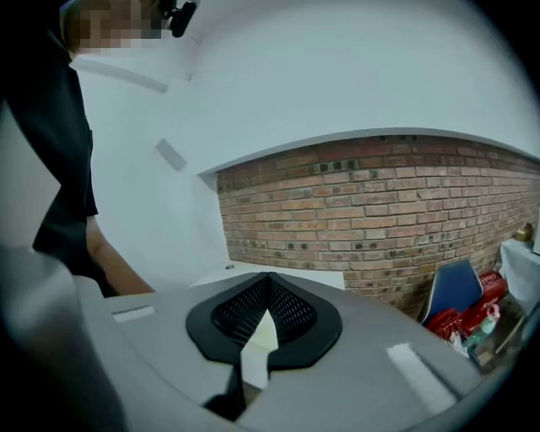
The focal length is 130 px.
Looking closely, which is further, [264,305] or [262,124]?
[262,124]

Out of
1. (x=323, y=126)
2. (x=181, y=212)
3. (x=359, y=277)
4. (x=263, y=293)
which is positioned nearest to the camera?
(x=263, y=293)

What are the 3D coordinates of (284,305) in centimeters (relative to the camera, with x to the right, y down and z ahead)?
(1.0, 6.7, 7.8)

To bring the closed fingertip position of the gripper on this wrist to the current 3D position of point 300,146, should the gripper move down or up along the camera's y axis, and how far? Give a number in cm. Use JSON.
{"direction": "up", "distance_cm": 36.9}

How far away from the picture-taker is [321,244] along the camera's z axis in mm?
658

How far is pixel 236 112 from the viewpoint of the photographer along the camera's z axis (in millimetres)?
574

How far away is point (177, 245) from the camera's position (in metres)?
0.705

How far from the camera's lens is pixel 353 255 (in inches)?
23.32

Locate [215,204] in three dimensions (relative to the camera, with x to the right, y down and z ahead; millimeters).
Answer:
(-408, -57, 900)

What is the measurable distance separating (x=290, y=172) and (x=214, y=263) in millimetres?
808

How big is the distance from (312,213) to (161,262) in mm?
929

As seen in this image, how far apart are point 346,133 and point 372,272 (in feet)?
2.347

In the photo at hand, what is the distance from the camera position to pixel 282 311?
0.080 meters

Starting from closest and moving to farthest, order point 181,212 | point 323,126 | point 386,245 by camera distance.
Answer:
point 323,126
point 386,245
point 181,212

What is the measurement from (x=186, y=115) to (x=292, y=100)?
30.50 inches

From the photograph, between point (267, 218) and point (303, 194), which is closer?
point (303, 194)

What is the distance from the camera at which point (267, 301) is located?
97 millimetres

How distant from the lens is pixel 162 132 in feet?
1.790

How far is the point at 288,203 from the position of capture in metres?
0.704

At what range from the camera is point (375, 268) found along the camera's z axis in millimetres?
547

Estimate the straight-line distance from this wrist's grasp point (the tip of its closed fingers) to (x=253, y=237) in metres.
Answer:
0.741

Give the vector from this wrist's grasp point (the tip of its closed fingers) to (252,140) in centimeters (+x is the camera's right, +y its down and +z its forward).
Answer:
(-7.9, -40.0, 45.8)

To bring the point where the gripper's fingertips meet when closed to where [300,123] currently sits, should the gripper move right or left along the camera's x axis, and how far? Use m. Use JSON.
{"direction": "right", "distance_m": 0.134}

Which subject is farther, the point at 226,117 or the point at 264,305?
the point at 226,117

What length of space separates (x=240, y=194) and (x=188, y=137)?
21.77 inches

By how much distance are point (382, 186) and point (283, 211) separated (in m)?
0.537

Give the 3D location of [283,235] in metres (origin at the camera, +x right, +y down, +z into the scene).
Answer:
(0.074, 0.139, 0.742)
